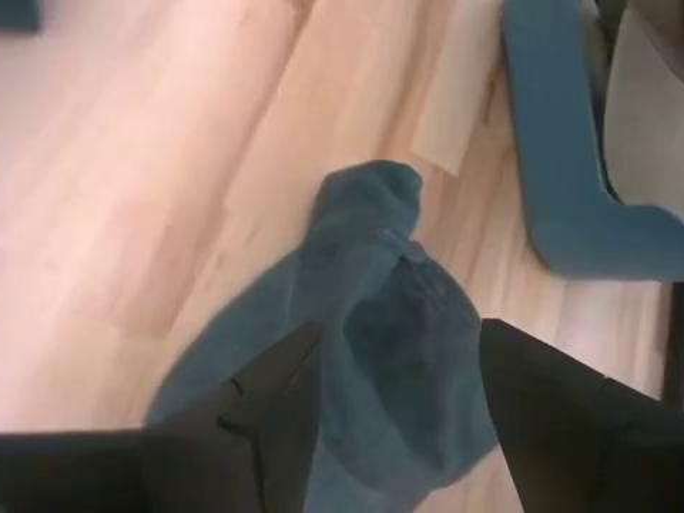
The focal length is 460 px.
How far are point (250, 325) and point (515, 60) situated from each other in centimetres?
27.2

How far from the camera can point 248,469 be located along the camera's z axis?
0.172 feet

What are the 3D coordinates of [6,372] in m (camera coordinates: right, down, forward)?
(-0.144, 0.050, 0.203)

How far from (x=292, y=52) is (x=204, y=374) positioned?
0.630 ft

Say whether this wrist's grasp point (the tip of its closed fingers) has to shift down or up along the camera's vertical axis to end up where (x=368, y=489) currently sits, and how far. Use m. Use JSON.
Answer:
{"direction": "down", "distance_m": 0.089}

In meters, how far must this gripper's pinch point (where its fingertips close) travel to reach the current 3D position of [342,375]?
0.098

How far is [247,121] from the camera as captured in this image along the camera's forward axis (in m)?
0.262

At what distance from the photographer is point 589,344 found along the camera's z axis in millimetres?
353

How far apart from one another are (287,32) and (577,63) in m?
0.179

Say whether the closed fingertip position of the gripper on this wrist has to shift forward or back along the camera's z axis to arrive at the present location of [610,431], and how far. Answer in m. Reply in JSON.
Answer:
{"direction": "back", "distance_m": 0.050}

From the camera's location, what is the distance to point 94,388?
0.707ft

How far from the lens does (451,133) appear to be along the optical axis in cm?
32.3

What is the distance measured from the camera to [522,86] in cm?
32.6

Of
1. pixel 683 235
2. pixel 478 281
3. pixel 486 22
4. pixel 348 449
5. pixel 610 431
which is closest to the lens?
pixel 610 431

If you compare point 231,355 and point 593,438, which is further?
point 231,355

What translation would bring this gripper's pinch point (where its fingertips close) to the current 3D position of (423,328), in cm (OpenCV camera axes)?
(2.9, 2.1, 14.4)

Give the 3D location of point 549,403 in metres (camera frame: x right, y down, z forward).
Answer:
(0.034, 0.024, 0.073)

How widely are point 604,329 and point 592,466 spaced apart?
350 mm

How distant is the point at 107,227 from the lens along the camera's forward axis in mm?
226

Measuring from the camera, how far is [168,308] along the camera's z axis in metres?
0.232

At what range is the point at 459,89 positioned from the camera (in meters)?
0.332

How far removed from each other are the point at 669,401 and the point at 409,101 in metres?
0.329

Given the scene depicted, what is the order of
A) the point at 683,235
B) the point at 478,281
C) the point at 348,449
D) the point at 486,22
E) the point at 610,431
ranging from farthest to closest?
1. the point at 486,22
2. the point at 478,281
3. the point at 683,235
4. the point at 348,449
5. the point at 610,431

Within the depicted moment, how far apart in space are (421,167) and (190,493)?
0.947 ft

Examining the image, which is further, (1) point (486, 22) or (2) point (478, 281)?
(1) point (486, 22)

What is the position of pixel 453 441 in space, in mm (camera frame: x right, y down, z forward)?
(56, 92, 225)

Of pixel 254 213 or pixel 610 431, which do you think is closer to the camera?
pixel 610 431
